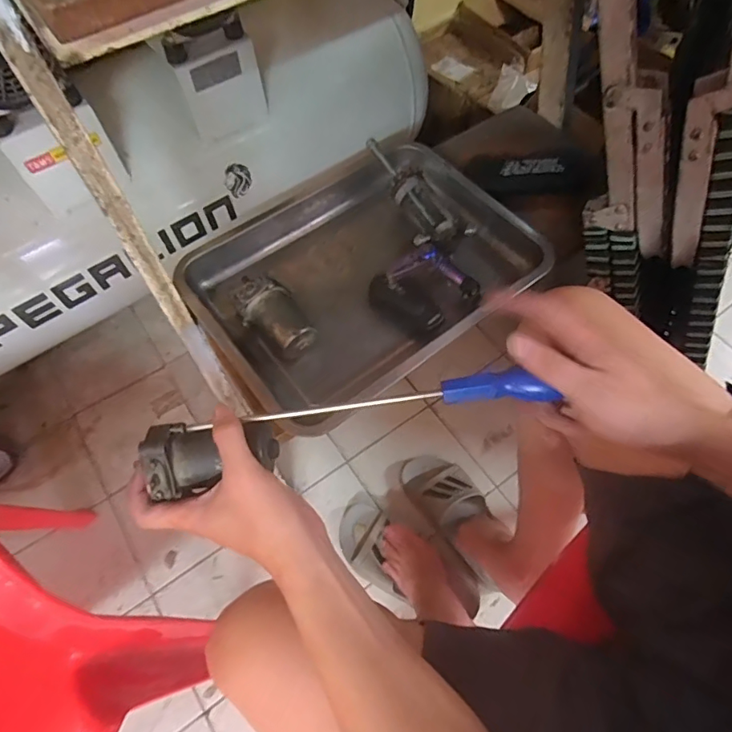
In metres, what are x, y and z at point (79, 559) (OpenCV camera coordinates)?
(-0.482, 0.325, 0.828)

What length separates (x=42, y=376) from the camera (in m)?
0.997

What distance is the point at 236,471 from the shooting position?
0.340 m

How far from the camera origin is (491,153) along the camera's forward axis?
0.748 meters

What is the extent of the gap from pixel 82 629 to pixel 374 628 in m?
0.288

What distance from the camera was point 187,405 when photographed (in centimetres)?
100.5

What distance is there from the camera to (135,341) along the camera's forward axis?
1.019m

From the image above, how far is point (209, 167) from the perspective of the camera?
772 mm

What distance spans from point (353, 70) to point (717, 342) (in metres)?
0.909

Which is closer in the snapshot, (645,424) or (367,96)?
(645,424)

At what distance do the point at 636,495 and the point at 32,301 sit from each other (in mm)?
796

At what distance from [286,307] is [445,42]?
1.102m

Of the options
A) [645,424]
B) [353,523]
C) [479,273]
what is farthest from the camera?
[353,523]

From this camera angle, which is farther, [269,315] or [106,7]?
[269,315]

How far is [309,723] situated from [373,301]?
42.8cm

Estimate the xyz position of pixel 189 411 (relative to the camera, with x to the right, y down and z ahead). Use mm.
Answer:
(-359, 93, 1002)

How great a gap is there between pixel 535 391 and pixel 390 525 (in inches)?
20.27

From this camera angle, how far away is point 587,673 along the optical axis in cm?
36.8

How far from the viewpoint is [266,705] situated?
35.6 cm

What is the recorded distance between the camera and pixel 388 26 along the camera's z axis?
83.6 centimetres

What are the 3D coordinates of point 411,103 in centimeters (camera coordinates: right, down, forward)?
(8.5, -49.0, 92.3)

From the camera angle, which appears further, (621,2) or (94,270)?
(94,270)

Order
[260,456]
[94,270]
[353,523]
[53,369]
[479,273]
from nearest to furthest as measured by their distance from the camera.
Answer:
[260,456] < [479,273] < [94,270] < [353,523] < [53,369]
